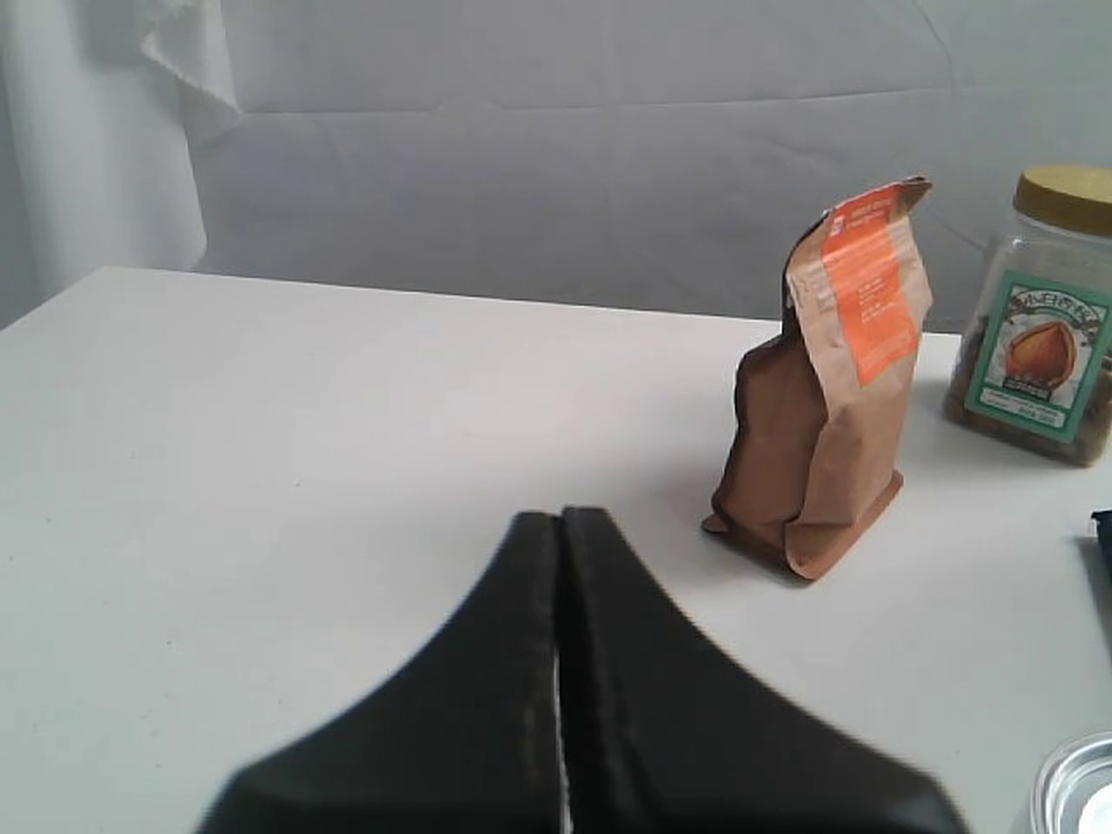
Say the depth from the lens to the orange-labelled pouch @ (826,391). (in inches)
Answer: About 14.1 inches
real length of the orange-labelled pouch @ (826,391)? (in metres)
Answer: About 0.176 metres
